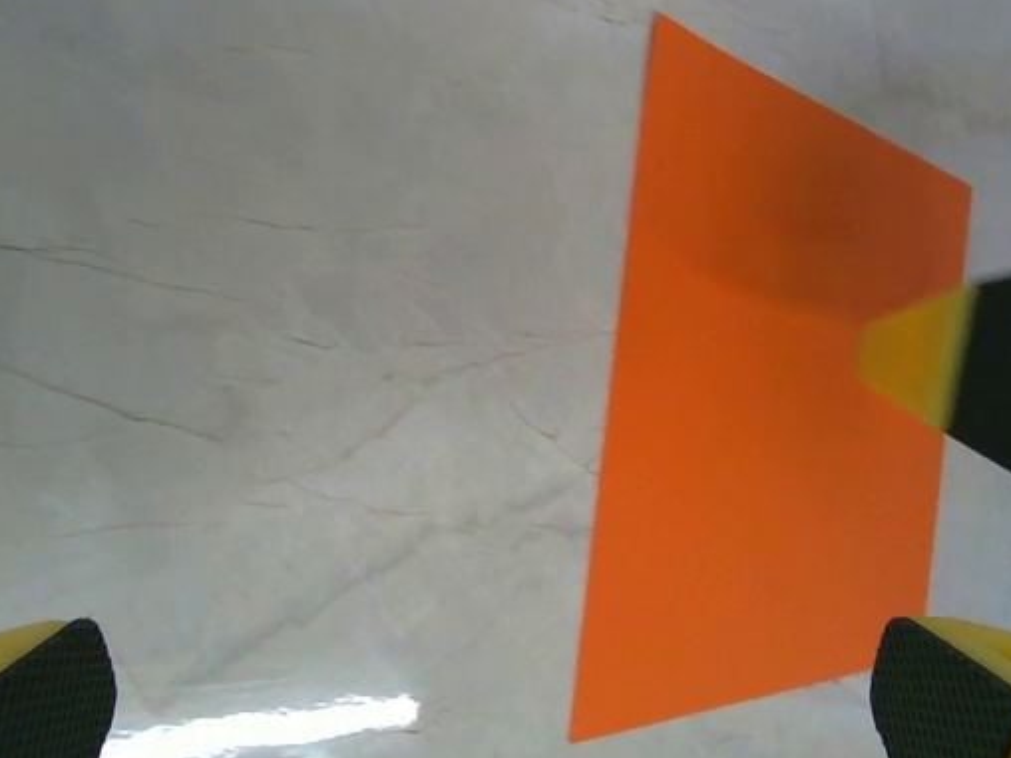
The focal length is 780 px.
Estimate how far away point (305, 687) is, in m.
0.162
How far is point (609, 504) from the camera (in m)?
0.211
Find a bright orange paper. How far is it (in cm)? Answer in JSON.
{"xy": [765, 520], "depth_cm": 25.2}
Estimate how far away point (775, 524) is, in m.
0.255
